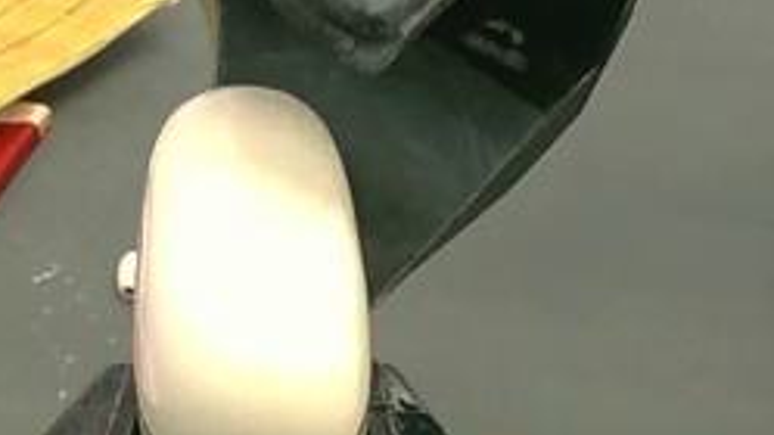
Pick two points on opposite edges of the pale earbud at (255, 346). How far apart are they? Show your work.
True span ~ 2.1 cm
Edge pixels: (135, 346), (368, 346)
Apparent span = 368 - 135 = 233 px
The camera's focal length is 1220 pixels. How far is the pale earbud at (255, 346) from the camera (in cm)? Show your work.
Distance = focal length * true span / apparent span = 1220 * 2.1 / 233 = 11.0 cm
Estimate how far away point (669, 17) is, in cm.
59.8
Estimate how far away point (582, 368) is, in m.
0.44
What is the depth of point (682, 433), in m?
0.42
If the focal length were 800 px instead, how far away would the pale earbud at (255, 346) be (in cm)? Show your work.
Distance = focal length * true span / apparent span = 800 * 2.1 / 233 = 7.2 cm
